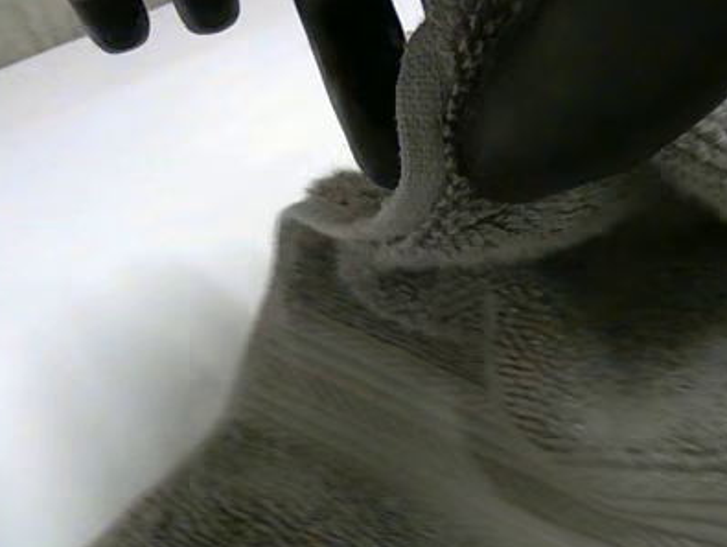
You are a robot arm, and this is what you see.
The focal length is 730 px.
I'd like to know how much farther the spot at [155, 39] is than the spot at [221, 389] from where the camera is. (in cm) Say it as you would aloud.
thirty-two centimetres

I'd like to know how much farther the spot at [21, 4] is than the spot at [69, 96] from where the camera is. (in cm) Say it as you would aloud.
nine centimetres

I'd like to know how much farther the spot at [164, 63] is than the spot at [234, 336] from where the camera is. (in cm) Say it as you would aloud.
twenty-five centimetres

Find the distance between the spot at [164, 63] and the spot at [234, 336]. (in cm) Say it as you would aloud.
thirty-two centimetres

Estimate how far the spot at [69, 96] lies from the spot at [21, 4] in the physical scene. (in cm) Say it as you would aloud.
fifteen centimetres

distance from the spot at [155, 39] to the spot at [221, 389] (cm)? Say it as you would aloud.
forty-one centimetres

